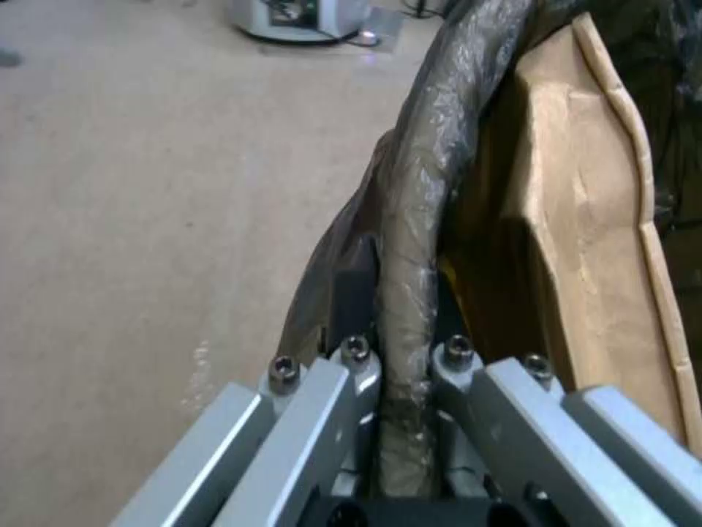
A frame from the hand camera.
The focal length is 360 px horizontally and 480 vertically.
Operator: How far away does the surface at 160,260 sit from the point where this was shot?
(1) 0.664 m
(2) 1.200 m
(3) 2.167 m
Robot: (1)
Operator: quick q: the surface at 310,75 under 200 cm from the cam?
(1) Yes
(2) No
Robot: (1)
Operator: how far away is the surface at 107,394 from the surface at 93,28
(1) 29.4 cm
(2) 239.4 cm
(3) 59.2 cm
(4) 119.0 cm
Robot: (4)
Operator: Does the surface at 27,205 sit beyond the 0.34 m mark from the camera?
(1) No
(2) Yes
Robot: (2)
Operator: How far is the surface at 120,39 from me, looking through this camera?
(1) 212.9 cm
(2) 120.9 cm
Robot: (2)
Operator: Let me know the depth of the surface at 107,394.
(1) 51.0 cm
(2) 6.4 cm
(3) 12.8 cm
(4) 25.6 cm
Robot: (1)
